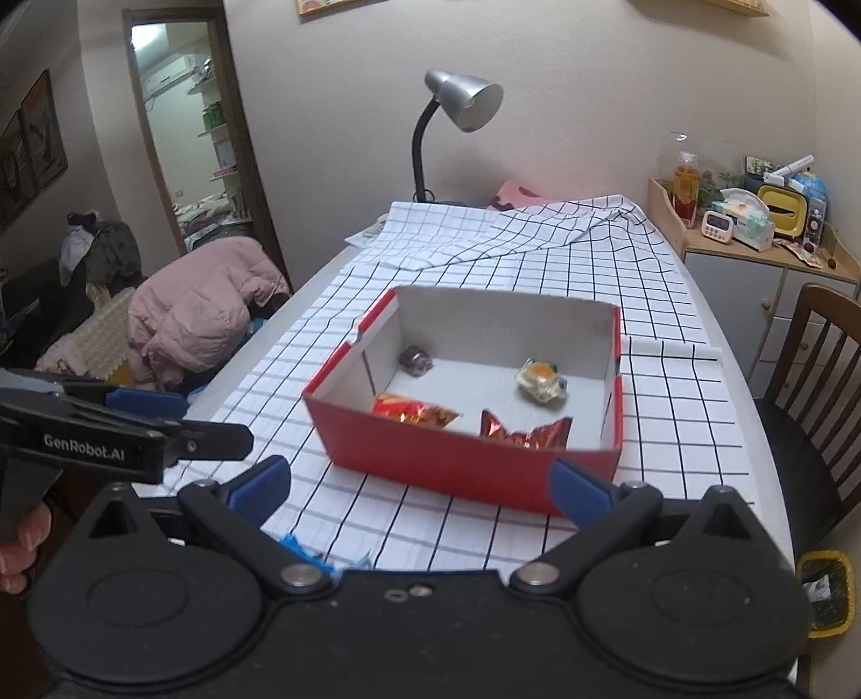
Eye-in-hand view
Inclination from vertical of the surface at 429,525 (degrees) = 90
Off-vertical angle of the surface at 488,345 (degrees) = 4
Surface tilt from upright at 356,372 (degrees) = 1
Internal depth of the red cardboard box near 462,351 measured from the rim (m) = 0.103
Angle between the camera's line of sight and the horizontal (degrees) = 36
